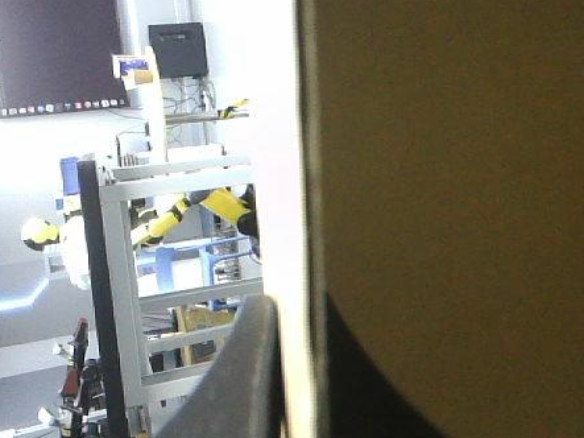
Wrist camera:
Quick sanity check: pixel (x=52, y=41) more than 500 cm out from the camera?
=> yes
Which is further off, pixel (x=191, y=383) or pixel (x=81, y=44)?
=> pixel (x=81, y=44)
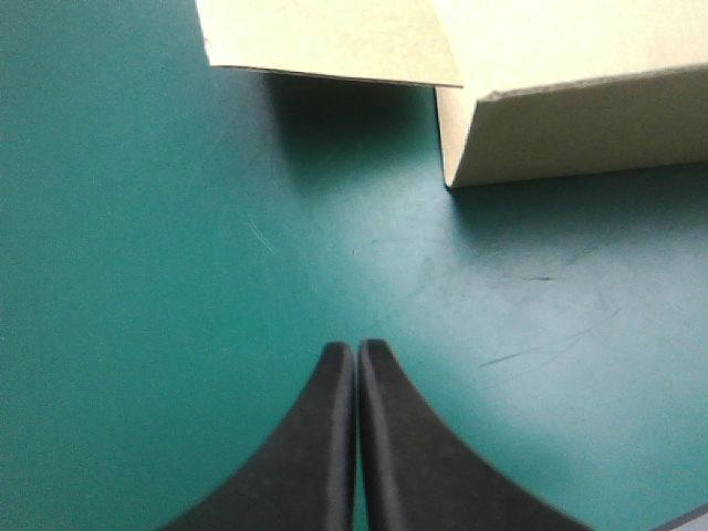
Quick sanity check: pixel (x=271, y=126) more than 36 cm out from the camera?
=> no
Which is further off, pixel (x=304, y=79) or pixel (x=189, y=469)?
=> pixel (x=304, y=79)
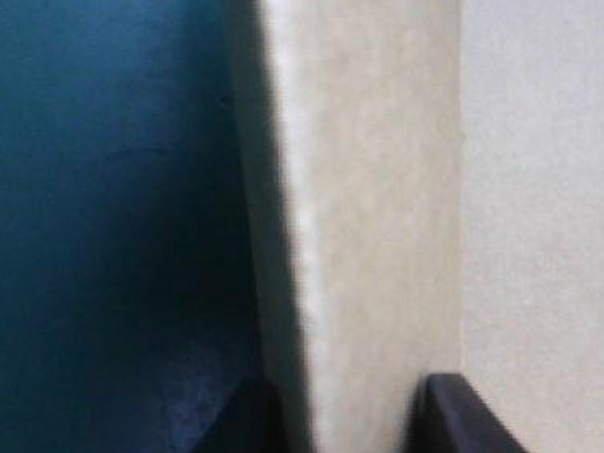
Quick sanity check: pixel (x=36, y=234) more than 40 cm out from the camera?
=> no
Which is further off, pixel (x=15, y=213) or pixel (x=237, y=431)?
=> pixel (x=15, y=213)
